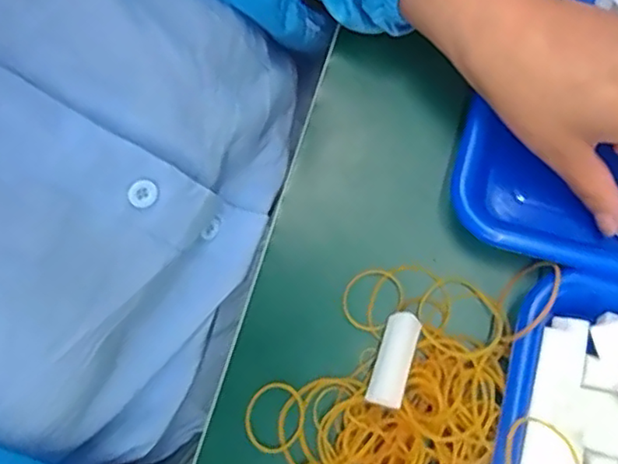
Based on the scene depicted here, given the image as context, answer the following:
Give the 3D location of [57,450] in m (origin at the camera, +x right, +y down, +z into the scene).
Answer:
(-0.109, 0.096, 0.292)

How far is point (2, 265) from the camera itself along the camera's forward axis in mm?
235

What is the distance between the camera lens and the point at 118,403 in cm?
31.3

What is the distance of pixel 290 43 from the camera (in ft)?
1.144

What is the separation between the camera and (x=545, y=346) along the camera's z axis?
0.965 feet

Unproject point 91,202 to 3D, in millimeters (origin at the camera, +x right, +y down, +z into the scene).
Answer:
(-86, -13, 255)

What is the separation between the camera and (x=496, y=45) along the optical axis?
28.0 cm

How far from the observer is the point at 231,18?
0.947 ft

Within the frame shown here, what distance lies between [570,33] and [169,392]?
11.14 inches

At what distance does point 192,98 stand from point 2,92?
0.076m

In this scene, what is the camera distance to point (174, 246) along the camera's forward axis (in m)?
0.292

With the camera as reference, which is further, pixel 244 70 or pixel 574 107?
pixel 244 70

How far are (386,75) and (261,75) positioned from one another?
0.081 m

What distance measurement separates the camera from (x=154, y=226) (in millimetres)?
279

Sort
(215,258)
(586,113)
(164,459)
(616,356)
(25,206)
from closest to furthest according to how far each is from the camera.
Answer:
(25,206) → (586,113) → (616,356) → (215,258) → (164,459)

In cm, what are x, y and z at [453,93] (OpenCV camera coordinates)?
(8.7, -8.3, 34.9)

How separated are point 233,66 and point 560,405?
22.8 cm

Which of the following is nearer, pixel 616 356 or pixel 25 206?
pixel 25 206

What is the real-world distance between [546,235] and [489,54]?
0.326ft

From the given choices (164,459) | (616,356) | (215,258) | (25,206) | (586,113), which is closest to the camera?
(25,206)

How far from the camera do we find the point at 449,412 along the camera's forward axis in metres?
0.295

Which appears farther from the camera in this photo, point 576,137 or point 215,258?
point 215,258

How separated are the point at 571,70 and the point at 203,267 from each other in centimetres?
21.2
